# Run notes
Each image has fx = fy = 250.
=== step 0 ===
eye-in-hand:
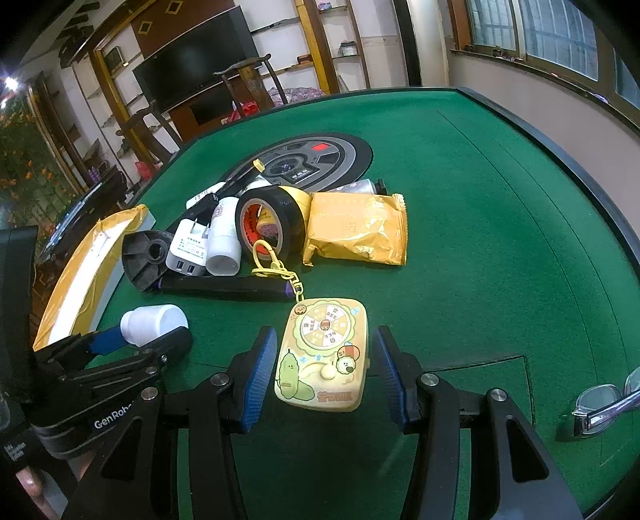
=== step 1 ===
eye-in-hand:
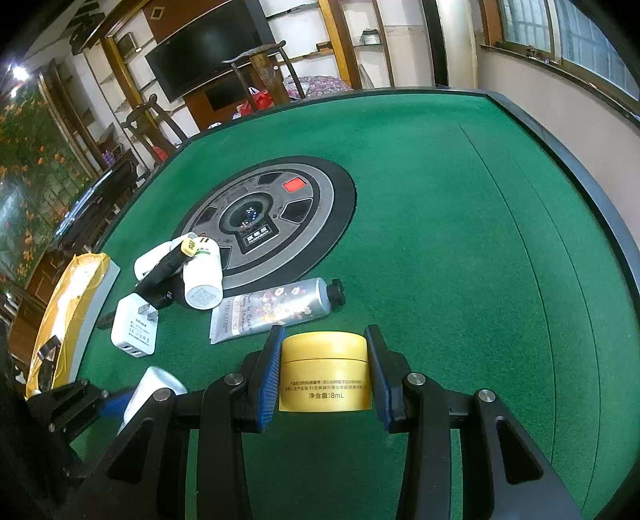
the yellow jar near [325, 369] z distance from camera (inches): 3.4
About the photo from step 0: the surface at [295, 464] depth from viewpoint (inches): 4.4
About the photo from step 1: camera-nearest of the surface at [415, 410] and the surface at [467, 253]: surface at [415, 410]
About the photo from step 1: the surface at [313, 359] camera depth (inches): 3.6
